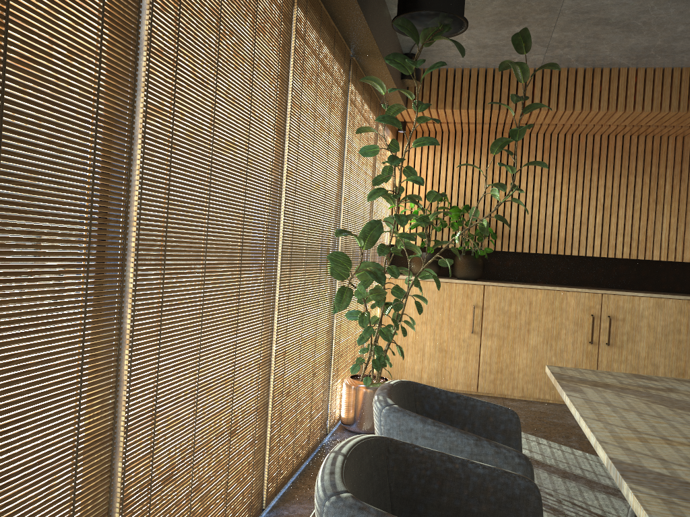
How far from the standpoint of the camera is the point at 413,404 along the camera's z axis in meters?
2.77

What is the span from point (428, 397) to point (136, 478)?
1347 millimetres

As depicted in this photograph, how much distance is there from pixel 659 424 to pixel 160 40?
7.47ft

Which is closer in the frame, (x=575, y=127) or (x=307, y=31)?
(x=307, y=31)

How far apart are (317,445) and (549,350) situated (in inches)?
127

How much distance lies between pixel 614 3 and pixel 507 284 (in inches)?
121

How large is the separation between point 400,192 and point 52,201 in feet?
11.3

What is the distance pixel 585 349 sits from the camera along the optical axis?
254 inches

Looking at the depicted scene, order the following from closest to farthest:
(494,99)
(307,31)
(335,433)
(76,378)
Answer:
(76,378), (307,31), (335,433), (494,99)

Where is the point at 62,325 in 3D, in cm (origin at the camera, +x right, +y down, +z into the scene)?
(-75, 18, 159)

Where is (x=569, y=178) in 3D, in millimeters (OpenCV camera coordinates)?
(2719, -977, 7251)

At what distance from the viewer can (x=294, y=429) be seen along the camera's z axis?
386cm

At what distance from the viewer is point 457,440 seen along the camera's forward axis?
2194 mm

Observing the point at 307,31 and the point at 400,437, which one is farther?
the point at 307,31

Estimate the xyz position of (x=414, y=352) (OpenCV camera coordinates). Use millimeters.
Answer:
(798, 1076, 6839)

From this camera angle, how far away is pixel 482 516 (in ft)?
6.16

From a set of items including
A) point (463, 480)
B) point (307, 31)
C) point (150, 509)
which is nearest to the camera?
point (463, 480)

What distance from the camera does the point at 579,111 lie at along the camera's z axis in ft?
19.6

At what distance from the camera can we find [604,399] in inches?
104

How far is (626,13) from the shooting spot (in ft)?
15.2

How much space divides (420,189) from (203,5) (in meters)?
5.39

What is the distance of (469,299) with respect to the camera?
6708 millimetres

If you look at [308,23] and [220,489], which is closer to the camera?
[220,489]
